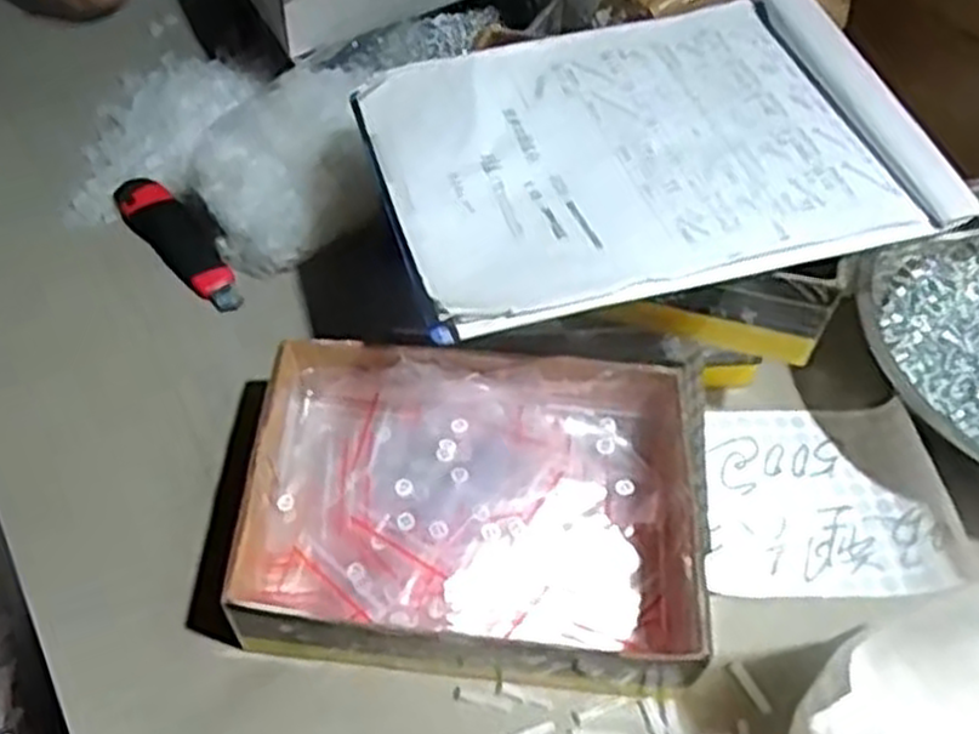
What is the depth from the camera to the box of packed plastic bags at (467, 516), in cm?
54.7
